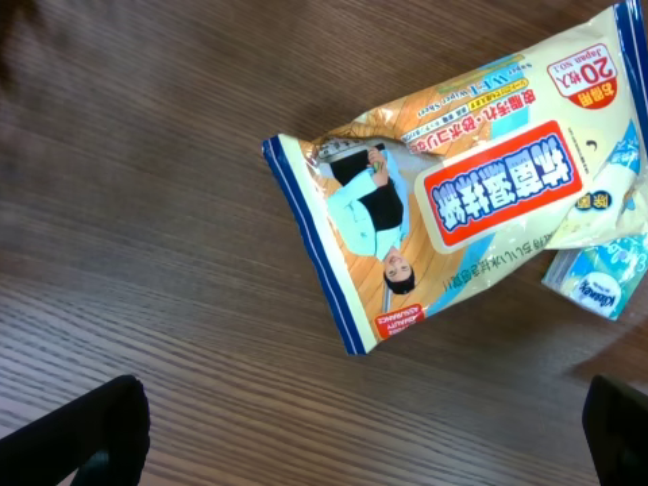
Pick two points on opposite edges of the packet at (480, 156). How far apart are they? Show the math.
Actual size ~ 11.2 cm
Edges: (451, 80), (522, 264)
Apparent size = sqrt((522 - 451)**2 + (264 - 80)**2) = 197 px
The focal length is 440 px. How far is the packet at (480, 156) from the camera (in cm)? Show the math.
Depth = focal length * actual size / apparent size = 440 * 11.2 / 197 = 25.0 cm
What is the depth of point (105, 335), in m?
0.267
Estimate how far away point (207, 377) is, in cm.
28.4
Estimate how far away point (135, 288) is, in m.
0.264
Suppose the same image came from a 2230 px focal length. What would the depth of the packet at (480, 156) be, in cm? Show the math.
Depth = focal length * actual size / apparent size = 2230 * 11.2 / 197 = 126.8 cm
